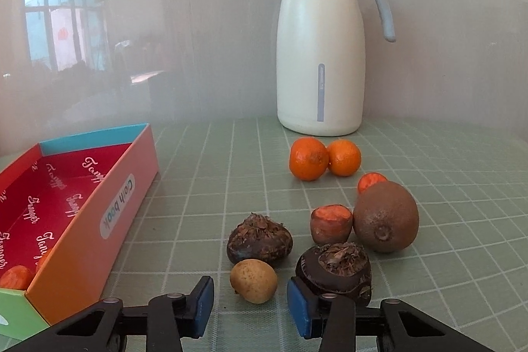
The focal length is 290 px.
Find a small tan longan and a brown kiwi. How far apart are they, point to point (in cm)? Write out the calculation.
Small tan longan: pixel (253, 280), depth: about 15.4 cm
Brown kiwi: pixel (385, 216), depth: about 17.0 cm
Difference in the image plane: about 9.2 cm
Depth difference = 17.0 - 15.4 = 1.6 cm
Total distance = sqrt(difference in the image plane^2 + depth difference^2) = sqrt(9.2^2 + 1.6^2) = 9.3 cm
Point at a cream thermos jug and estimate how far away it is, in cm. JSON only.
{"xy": [320, 48], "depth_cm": 30.7}
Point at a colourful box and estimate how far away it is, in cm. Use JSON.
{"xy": [123, 206], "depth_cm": 21.7}
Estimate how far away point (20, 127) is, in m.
0.465
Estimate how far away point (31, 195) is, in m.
0.274
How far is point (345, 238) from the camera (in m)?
0.190
